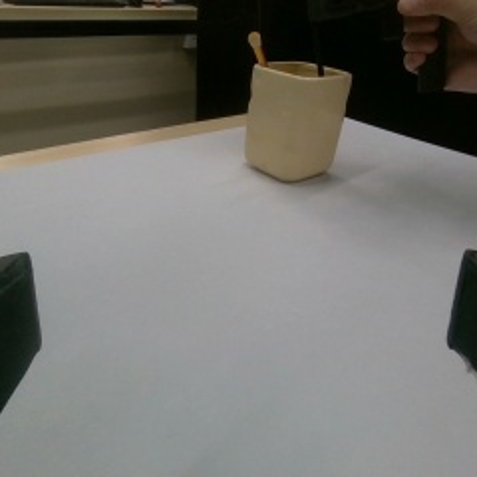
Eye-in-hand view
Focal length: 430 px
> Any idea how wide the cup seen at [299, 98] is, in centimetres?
9.6 centimetres
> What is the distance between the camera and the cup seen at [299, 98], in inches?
16.3 inches
